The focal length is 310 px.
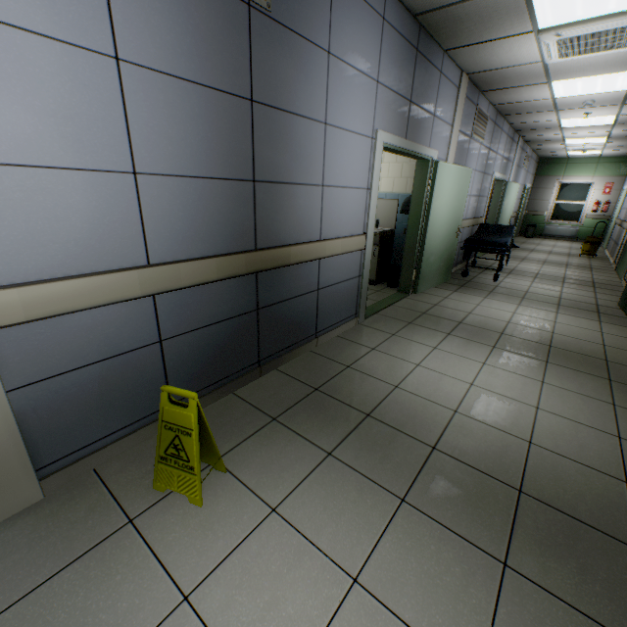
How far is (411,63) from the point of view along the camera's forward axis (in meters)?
3.49

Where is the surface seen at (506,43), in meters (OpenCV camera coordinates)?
(2.29, -3.20, 3.71)

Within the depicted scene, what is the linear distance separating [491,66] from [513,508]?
5.41 meters

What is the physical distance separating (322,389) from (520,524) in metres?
1.51

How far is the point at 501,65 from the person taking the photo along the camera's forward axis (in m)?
4.31

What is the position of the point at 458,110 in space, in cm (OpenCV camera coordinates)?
(225, -314, 484)

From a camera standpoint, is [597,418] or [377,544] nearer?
[377,544]

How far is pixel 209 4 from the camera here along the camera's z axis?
171 centimetres

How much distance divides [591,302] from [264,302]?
5822 mm

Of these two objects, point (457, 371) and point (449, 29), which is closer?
point (457, 371)

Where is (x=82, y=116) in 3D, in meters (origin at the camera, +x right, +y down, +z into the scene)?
(-1.04, -0.89, 1.42)

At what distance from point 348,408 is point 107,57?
2484 millimetres

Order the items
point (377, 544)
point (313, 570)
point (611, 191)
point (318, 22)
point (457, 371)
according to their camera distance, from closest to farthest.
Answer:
point (313, 570) < point (377, 544) < point (318, 22) < point (457, 371) < point (611, 191)

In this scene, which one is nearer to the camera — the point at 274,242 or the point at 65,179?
the point at 65,179

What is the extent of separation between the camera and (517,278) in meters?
6.73

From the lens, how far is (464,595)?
1331 millimetres

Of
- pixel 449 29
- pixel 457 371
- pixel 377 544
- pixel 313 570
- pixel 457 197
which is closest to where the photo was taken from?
pixel 313 570

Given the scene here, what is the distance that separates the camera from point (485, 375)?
9.80 feet

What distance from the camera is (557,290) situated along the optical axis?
5965 millimetres

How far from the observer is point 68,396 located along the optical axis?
1658 mm

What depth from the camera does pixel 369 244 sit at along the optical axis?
3.73m

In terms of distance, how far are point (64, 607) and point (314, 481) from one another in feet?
3.83

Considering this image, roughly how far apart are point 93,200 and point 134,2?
93 centimetres
